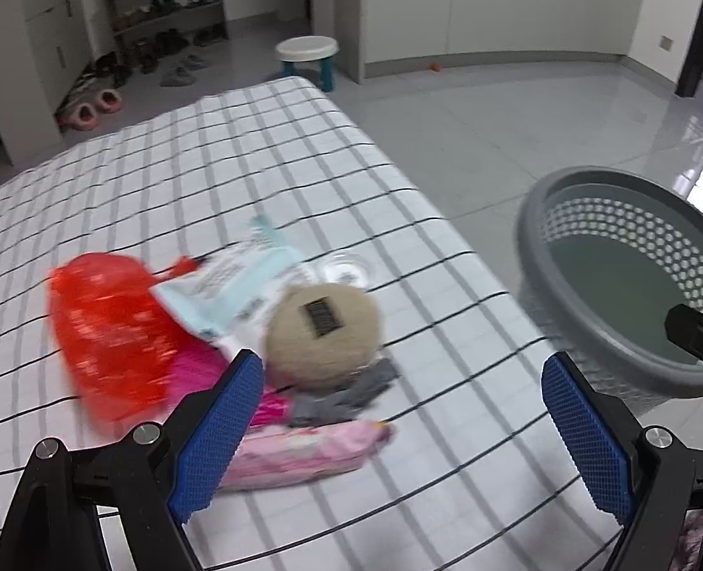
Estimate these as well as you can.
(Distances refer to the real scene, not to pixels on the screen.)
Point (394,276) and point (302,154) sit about 193 mm from each other.
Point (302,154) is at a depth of 406 mm.
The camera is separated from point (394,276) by 295 mm.
